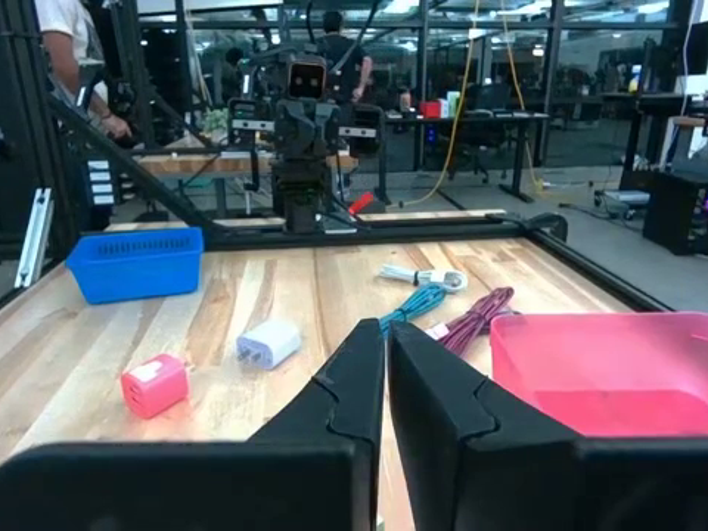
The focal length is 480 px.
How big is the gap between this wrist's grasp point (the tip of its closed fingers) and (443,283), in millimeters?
498

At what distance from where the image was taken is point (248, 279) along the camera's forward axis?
0.635 metres

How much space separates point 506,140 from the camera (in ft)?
15.750

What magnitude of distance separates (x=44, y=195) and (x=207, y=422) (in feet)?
1.643

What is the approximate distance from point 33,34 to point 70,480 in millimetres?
769

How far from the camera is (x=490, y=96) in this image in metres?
4.593

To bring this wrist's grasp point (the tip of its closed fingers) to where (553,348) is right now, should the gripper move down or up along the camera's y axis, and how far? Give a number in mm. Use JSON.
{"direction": "down", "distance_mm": 50}

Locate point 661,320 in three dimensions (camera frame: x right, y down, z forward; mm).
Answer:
(247, 44, 385)

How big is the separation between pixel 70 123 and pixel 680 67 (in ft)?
14.416

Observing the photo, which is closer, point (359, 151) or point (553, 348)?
point (553, 348)

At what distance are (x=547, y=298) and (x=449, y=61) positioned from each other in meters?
4.441

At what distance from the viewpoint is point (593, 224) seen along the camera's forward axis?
3.883 m

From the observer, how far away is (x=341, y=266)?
681 mm

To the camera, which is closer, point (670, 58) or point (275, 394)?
point (275, 394)

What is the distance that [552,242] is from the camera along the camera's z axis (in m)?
0.726

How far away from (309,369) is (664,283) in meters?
2.951

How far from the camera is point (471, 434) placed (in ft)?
0.199

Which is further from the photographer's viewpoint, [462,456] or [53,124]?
[53,124]

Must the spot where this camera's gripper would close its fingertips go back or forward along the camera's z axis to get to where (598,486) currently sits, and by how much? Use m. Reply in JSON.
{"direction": "back", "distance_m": 0.073}

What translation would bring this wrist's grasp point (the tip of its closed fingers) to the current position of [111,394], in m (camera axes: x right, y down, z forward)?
(-0.213, 0.091, 0.288)

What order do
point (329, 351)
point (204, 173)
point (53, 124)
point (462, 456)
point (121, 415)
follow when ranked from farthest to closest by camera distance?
point (204, 173) → point (53, 124) → point (329, 351) → point (121, 415) → point (462, 456)

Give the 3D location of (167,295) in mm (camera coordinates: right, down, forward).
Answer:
(-229, 37, 584)

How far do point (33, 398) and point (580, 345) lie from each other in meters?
0.453

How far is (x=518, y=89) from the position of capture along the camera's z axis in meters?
4.566

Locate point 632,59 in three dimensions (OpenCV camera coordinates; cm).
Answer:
(261.0, -193.1, 446.8)

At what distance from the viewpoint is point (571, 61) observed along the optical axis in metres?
4.602

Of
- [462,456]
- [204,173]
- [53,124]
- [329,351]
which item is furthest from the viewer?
[204,173]
